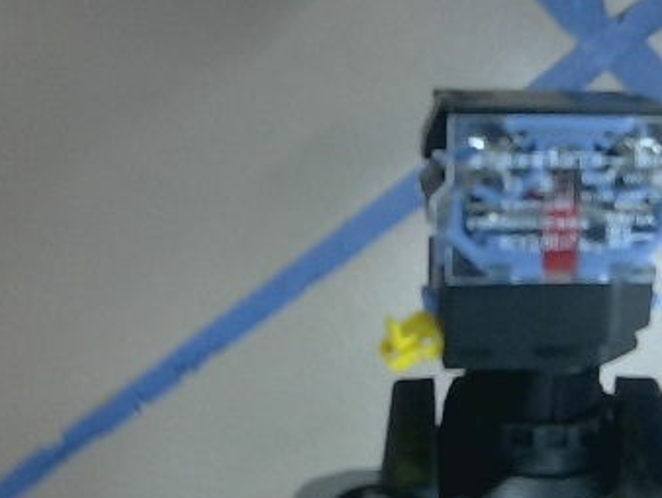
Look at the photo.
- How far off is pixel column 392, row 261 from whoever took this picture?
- Estimated at 22.0 cm.
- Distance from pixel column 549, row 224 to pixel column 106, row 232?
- Straight line: 11.0 cm.
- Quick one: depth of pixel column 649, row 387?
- Depth: 14.5 cm.
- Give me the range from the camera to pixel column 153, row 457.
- 26.7 cm from the camera.
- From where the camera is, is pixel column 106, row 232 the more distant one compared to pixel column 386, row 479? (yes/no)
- Yes
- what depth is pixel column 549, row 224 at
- About 12.5 cm from the camera.
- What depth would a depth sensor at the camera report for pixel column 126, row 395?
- I'd say 24.5 cm.
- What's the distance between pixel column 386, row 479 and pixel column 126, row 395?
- Best guess: 13.6 cm.
